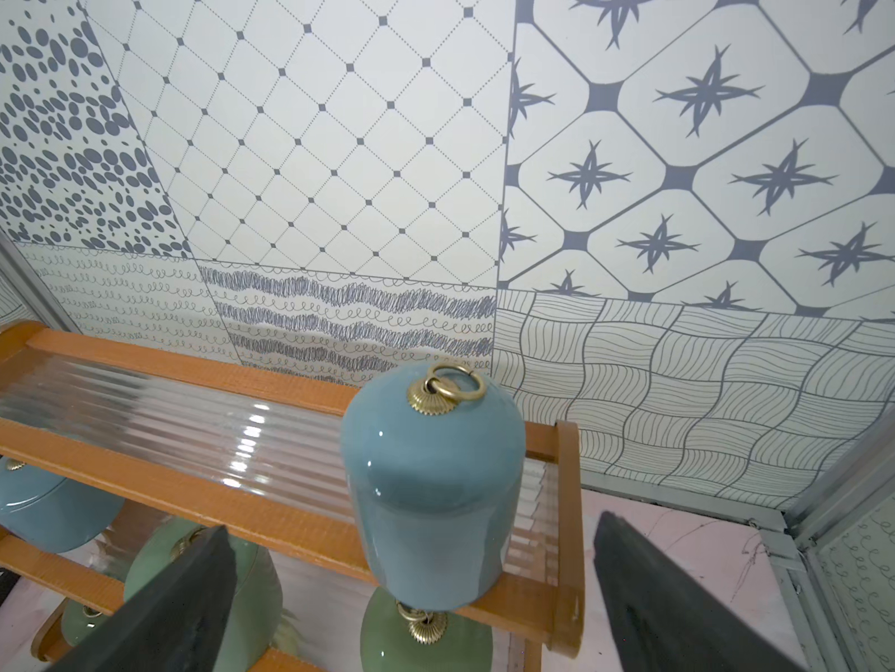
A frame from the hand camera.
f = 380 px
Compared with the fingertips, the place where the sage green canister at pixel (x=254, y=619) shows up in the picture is lower.
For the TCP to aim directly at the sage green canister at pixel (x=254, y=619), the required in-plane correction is 4.2 in to the left and 7.4 in down.
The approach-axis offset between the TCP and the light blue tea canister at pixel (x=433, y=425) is 1.8 in.
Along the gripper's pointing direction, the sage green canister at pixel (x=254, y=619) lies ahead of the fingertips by 3.2 in.
